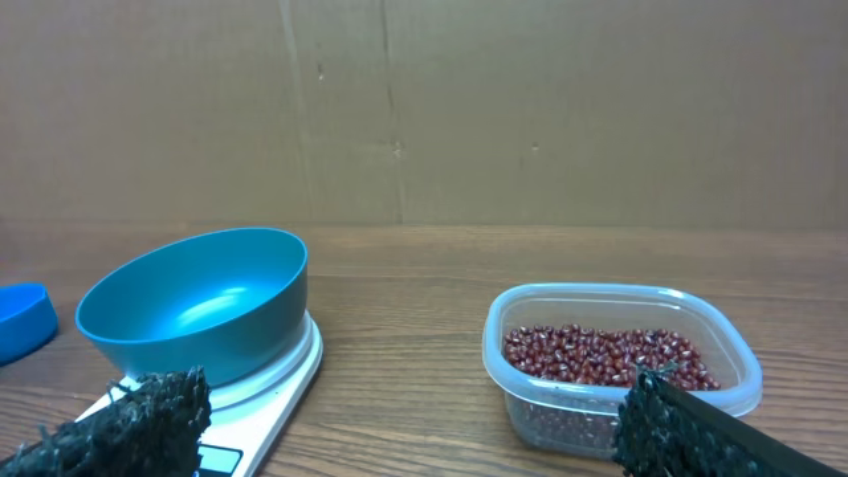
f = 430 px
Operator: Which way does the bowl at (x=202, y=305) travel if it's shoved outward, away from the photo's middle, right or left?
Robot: Left
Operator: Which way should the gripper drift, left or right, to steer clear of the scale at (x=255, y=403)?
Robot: Right
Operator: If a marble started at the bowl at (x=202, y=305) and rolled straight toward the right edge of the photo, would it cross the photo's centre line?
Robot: Yes
